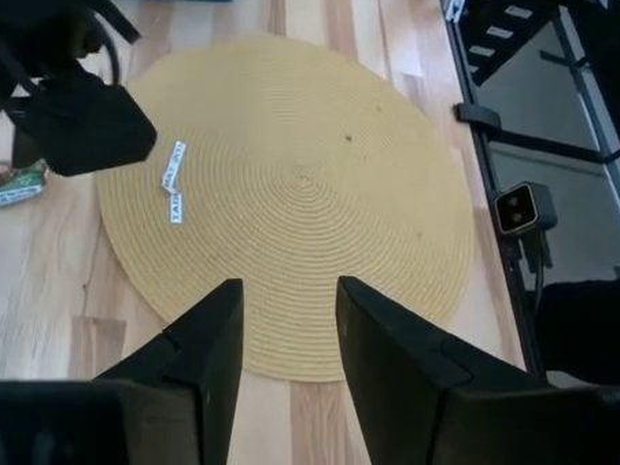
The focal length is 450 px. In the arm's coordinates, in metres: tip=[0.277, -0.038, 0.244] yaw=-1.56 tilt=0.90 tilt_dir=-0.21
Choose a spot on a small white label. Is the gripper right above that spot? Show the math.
Small white label: at (169, 181)
Where the gripper would land: (176, 415)
Offset right in the image ≈ -0.025 m
Offset up in the image ≈ 0.191 m
Image right, in the arm's axes = (cos(yaw), sin(yaw)) = (cos(-1.56), sin(-1.56)) = (0.011, -1.000)
Image up, in the arm's axes = (-sin(yaw), cos(yaw)) = (1.000, 0.011)
Move = offset right × image right + offset up × image up = -0.025 × (0.011, -1.000) + 0.191 × (1.000, 0.011) = (0.191, 0.027) m
Target = tip + move = (0.277, -0.038) + (0.191, 0.027) = (0.468, -0.011) m
Length of the move = √(0.191² + 0.027²) = 0.193 m
Lined up (within 0.02 m)? 0.193 ≥ 0.02, so no
